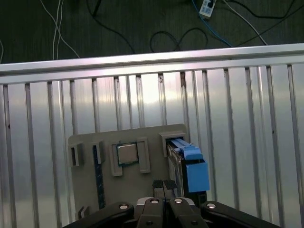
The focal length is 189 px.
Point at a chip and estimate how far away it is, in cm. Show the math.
Position in the image: (127, 153)
Opposite edges: (126, 144), (128, 164)
Size in pixels = √((128 - 126)² + (164 - 144)²) = 20 px
Physical size ≈ 3.4 cm
Depth = focal length × physical size / size in pixels = 189 × 3.4 / 20 = 32.1 cm
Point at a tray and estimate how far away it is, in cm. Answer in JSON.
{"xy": [85, 142], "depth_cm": 32.6}
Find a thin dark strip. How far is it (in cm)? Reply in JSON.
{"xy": [98, 176], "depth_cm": 30.8}
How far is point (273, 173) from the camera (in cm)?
33.9
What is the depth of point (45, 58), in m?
1.18
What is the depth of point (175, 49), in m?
1.19
